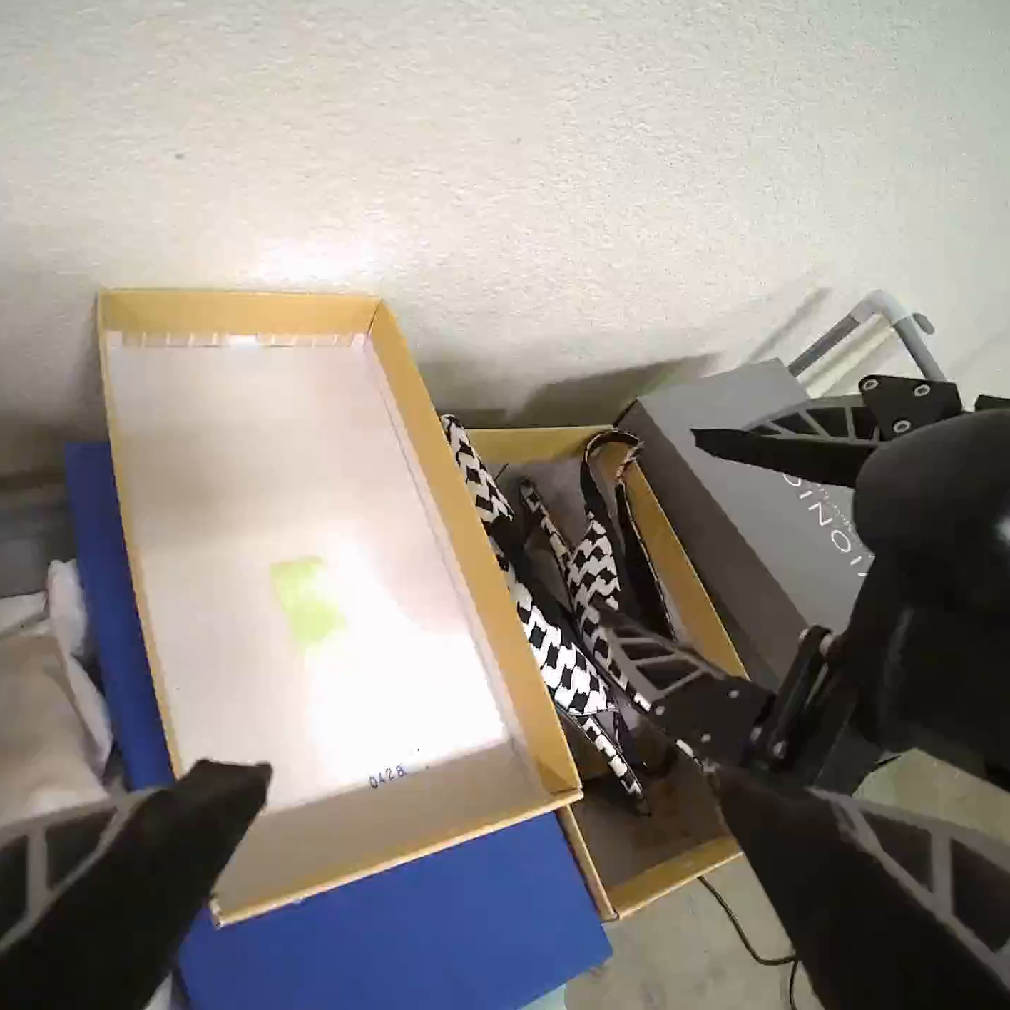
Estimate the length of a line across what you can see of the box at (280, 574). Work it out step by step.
Real size ~ 15.7 cm
Endpoints: (139, 615), (477, 519)
Size in pixels = sqrt((477 - 139)**2 + (615 - 519)**2) = 351 px
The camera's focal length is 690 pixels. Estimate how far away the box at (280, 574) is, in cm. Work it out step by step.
Depth = focal length * real size / size in pixels = 690 * 15.7 / 351 = 30.9 cm
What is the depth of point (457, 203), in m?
0.339
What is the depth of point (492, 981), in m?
0.271
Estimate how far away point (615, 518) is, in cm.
44.5
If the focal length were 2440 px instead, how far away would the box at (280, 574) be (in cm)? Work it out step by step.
Depth = focal length * real size / size in pixels = 2440 * 15.7 / 351 = 109.1 cm
